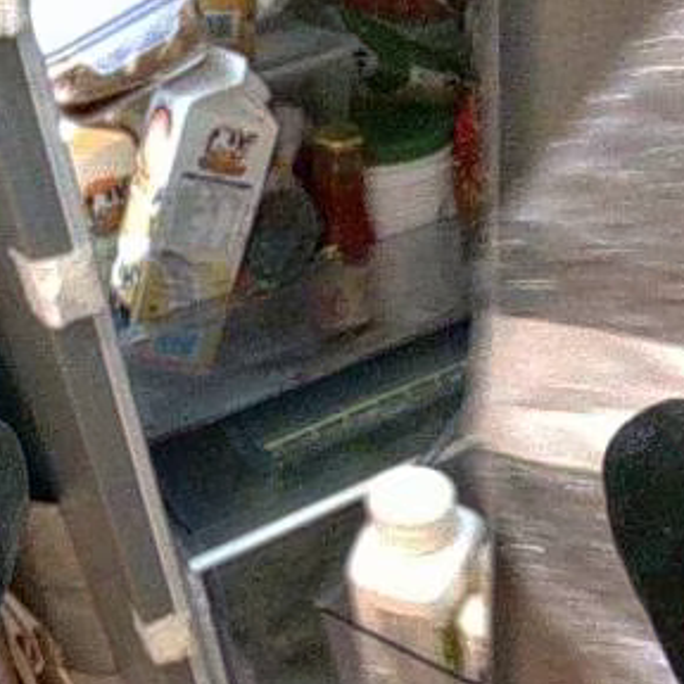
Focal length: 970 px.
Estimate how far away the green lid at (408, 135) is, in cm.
76.1
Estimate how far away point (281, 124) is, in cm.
69.5
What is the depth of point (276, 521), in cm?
66.4
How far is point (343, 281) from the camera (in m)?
0.73
